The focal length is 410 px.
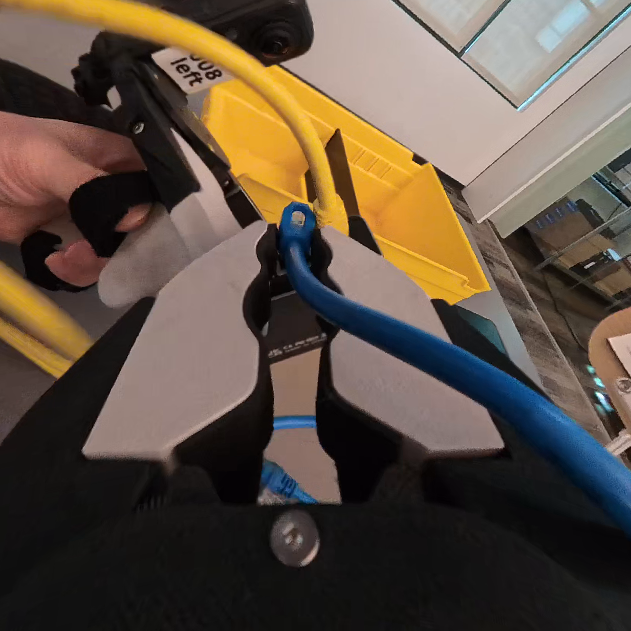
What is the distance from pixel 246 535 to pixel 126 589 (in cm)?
1.4

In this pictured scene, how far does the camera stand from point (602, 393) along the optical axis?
2918mm

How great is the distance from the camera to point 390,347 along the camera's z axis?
0.256 feet

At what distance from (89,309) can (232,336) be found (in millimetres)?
223

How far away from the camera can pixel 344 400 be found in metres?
0.07

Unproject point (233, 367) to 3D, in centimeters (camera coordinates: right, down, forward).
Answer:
(-1.6, 0.9, 8.0)

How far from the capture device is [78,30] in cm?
39.0

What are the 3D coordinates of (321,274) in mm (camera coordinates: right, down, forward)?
(1, -13, 119)

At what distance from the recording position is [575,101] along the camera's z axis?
288.5 centimetres

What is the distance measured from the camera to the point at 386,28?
2389 millimetres

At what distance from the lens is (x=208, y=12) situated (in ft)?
0.56

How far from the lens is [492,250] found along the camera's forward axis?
3.21 m

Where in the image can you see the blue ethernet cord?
(394, 334)
